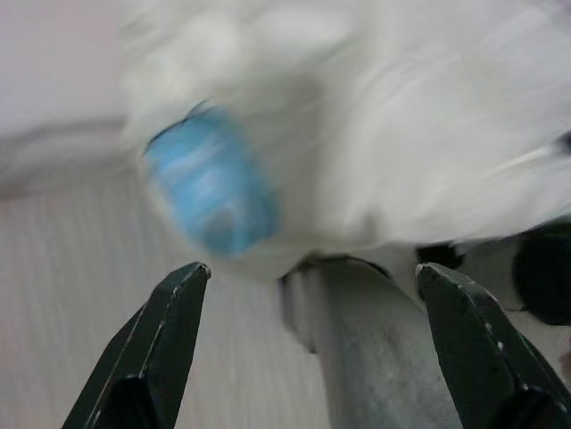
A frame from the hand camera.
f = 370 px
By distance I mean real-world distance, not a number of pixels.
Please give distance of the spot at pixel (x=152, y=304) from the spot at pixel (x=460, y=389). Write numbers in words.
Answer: seven centimetres
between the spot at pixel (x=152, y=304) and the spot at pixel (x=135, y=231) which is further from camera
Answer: the spot at pixel (x=135, y=231)
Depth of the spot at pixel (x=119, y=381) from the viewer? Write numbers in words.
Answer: seven centimetres
